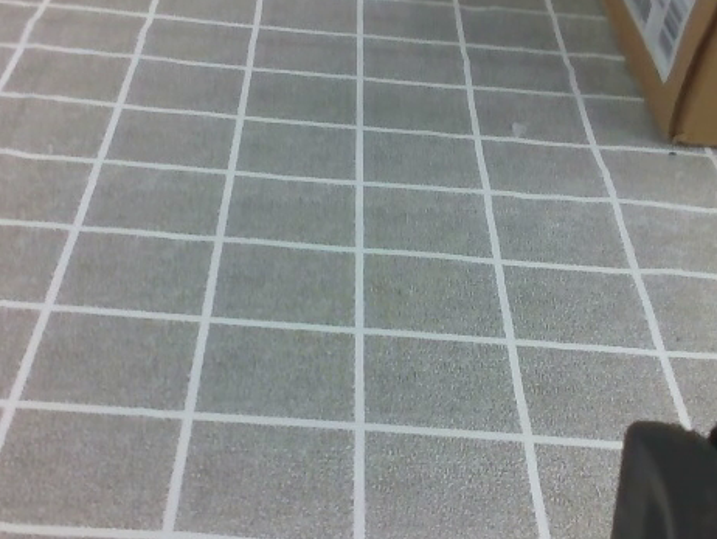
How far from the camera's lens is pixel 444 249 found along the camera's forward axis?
33.2 centimetres

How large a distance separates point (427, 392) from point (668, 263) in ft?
0.37

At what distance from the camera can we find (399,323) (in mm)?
301

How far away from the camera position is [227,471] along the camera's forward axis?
25.1 centimetres

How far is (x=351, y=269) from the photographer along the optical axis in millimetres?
319

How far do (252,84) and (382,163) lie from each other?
7.5cm

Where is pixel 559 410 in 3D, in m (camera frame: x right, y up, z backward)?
(0.060, -0.042, -0.280)

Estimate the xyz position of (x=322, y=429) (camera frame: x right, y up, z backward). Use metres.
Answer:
(-0.010, -0.045, -0.265)

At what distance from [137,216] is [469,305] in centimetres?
11.9

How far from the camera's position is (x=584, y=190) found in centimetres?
36.8

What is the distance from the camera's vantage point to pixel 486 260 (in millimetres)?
330

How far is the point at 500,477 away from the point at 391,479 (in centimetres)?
3.0

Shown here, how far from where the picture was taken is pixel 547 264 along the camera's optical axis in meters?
0.33

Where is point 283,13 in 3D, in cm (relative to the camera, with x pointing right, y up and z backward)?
(-3.6, 12.3, -45.6)

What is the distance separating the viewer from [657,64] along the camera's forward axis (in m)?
0.41

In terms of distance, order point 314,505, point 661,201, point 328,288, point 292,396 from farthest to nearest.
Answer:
point 661,201
point 328,288
point 292,396
point 314,505

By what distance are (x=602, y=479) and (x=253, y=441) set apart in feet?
0.32

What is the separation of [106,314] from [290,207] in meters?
0.08

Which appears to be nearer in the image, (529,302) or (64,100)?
(529,302)

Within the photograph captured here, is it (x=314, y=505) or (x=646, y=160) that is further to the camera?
(x=646, y=160)

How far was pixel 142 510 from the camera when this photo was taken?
239 millimetres

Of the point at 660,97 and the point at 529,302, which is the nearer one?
the point at 529,302

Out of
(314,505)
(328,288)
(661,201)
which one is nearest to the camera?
(314,505)
